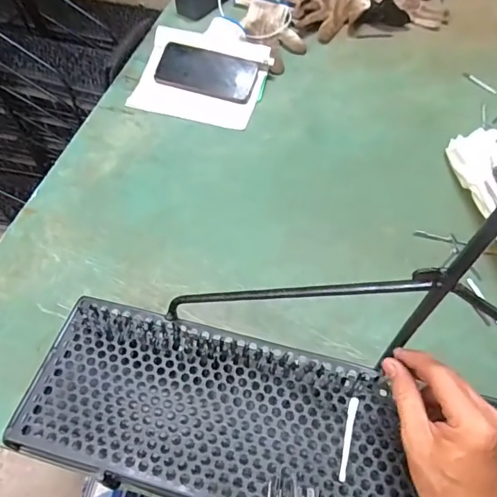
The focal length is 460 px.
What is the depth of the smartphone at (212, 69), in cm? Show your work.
Edge pixels: (159, 60), (254, 85)
Real size across the line of sight ≈ 16.1 cm
Apparent size = sqrt((254 - 159)^2 + (85 - 60)^2) = 98 px
Distance from the camera = focal length * real size / apparent size = 460 * 16.1 / 98 = 75.6 cm
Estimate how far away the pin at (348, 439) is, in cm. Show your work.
Edge pixels: (354, 396), (339, 482)
Real size across the line of sight ≈ 7.3 cm
Apparent size = sqrt((354 - 339)^2 + (482 - 396)^2) = 87 px
Distance from the camera = focal length * real size / apparent size = 460 * 7.3 / 87 = 38.6 cm
